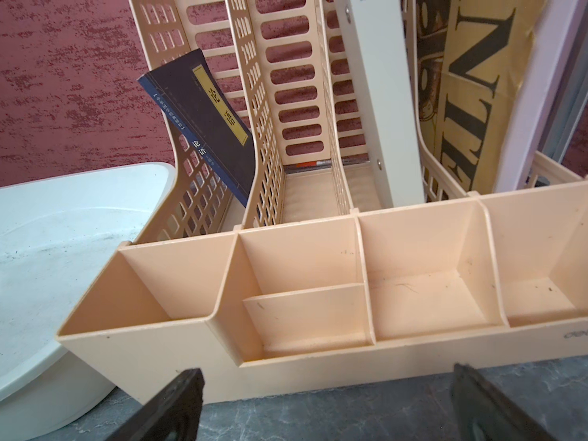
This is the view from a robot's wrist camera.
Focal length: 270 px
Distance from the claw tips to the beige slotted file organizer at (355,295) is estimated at 8.4cm.
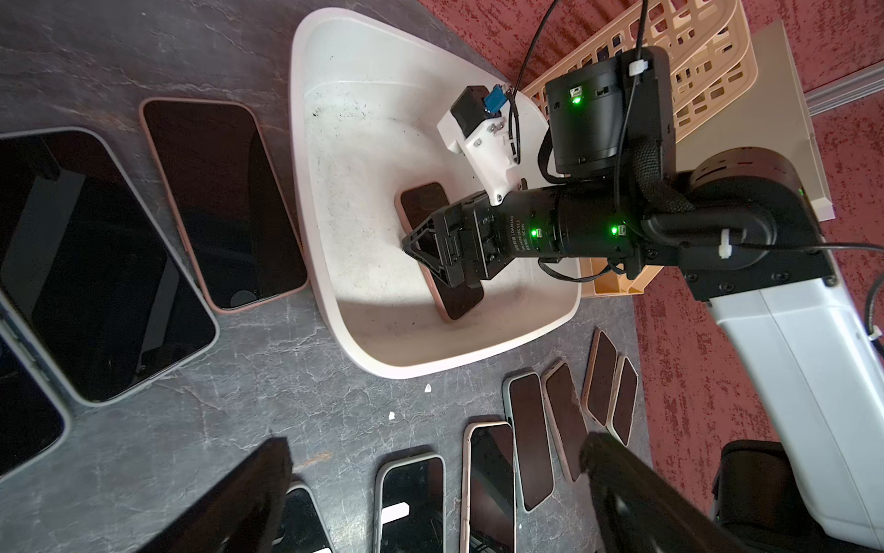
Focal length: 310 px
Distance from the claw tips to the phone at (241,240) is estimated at 21.8cm.
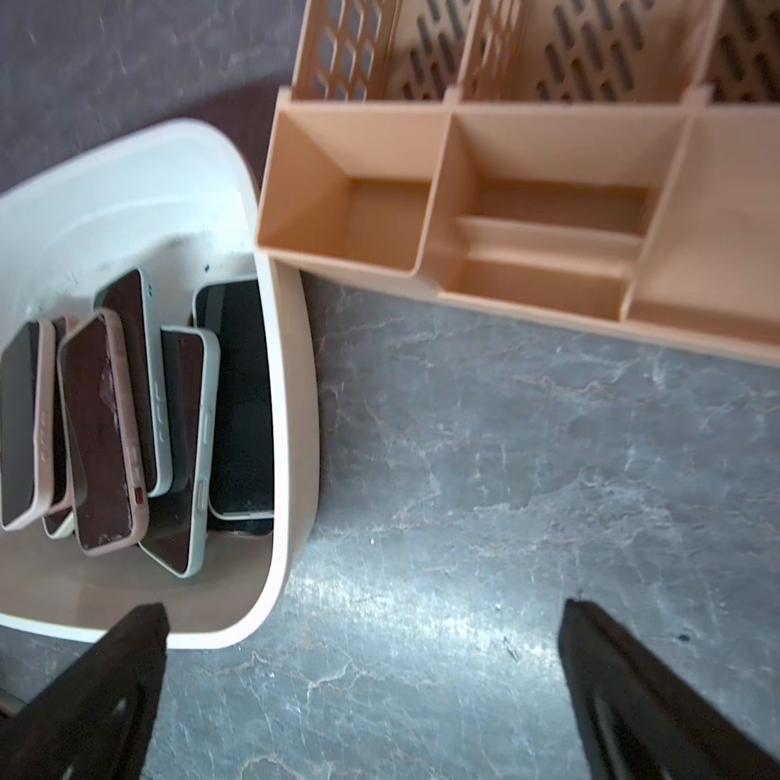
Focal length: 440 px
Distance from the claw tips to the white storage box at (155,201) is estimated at 32.7cm.
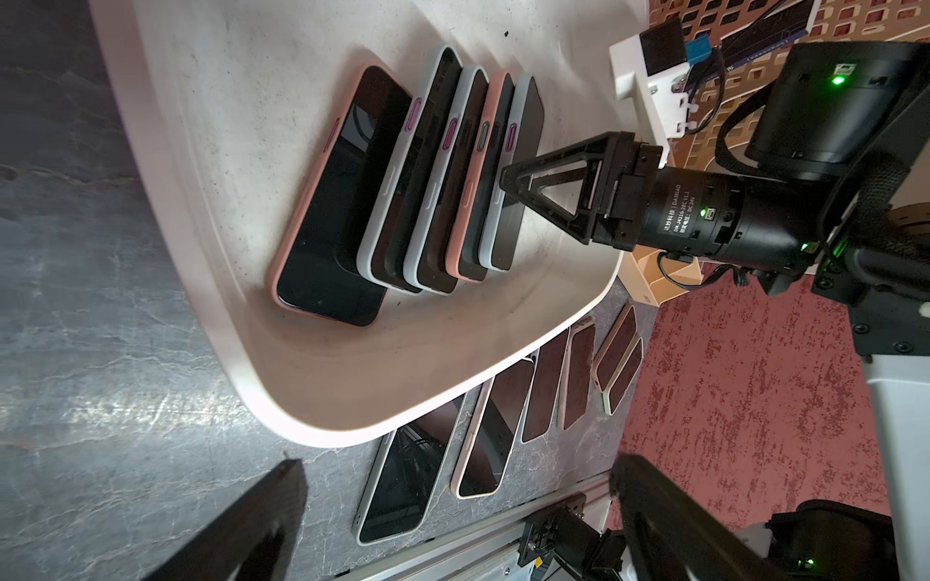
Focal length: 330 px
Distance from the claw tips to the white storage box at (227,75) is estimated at 19.8cm.
